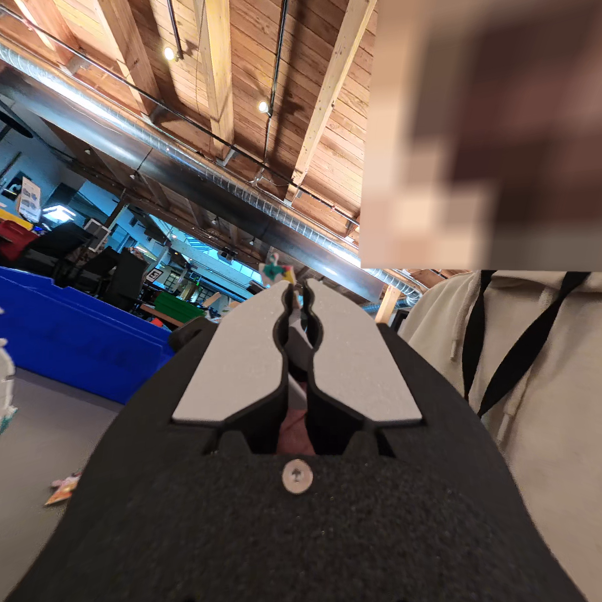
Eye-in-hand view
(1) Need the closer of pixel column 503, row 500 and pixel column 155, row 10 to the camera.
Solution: pixel column 503, row 500
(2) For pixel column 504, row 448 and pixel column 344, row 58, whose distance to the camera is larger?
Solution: pixel column 344, row 58
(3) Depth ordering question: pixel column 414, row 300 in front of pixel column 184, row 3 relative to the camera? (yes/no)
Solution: No
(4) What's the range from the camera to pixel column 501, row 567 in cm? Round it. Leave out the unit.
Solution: 4
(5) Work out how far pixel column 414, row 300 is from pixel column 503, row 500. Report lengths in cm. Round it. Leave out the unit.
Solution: 484
